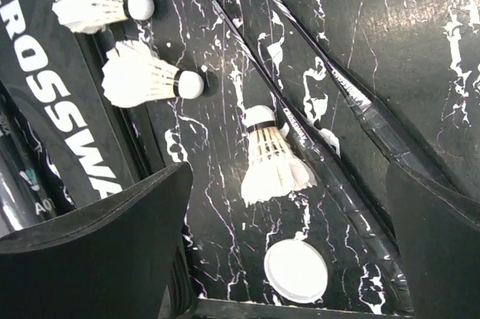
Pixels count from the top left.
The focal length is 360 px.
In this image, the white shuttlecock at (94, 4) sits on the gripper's left.
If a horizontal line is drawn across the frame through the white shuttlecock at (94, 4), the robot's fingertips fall below it.
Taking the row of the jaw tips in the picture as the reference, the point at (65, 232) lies below it.
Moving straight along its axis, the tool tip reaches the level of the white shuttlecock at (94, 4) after 9 inches.
